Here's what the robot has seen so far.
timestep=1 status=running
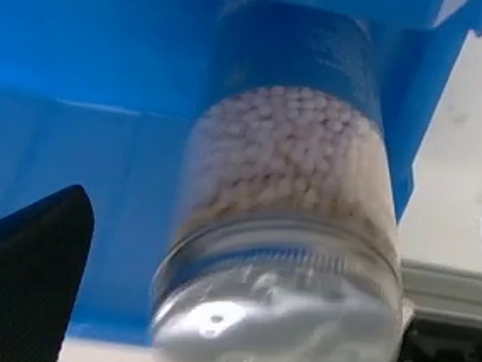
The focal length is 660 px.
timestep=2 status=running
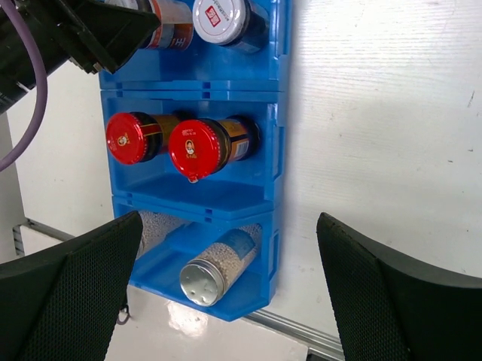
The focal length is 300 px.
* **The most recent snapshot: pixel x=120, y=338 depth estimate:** 0.72 metres
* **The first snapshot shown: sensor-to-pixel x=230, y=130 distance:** 0.17 metres
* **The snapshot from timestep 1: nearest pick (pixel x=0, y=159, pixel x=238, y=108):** Pixel x=238, y=108
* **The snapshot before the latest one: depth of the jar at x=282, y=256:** 0.14 metres
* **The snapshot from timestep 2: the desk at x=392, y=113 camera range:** 0.35 metres
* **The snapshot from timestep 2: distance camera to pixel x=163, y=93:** 0.36 metres
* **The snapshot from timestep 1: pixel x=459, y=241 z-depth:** 0.35 metres
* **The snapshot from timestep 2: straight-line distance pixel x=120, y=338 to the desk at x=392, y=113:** 0.77 metres
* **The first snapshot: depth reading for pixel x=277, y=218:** 0.14 metres
